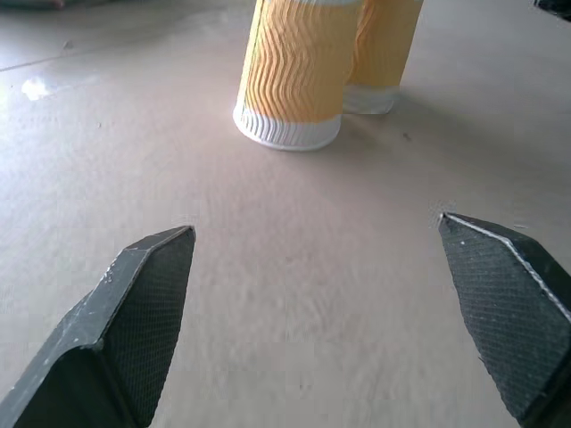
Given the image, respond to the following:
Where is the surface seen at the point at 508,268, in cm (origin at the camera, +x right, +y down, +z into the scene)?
(4.5, 1.1, 7.1)

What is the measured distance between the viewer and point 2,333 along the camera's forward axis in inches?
4.63

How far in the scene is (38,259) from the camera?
0.458 feet

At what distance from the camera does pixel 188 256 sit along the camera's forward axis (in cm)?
9.7

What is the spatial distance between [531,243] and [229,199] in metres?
0.134

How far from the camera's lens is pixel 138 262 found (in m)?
0.069

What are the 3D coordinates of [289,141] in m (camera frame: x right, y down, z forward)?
(0.002, -0.044, 0.209)

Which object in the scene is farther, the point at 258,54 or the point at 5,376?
the point at 258,54

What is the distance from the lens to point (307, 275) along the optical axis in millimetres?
156

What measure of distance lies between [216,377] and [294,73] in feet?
0.476

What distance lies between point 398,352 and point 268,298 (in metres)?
0.055

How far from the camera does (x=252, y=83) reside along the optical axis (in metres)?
0.193

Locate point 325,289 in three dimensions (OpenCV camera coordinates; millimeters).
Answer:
(17, 32, 153)

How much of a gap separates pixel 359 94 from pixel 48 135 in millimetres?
194

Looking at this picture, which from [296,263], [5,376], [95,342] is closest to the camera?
[95,342]

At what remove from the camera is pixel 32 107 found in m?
0.202

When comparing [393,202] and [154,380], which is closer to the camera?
[154,380]

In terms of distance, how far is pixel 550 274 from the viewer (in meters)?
0.064

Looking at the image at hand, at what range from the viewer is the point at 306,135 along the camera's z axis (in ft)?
0.682

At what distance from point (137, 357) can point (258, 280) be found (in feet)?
0.285

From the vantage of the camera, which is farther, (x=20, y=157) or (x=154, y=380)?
(x=20, y=157)

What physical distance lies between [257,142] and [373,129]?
0.083 metres

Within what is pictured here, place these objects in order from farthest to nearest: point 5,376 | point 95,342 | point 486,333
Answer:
point 5,376, point 486,333, point 95,342
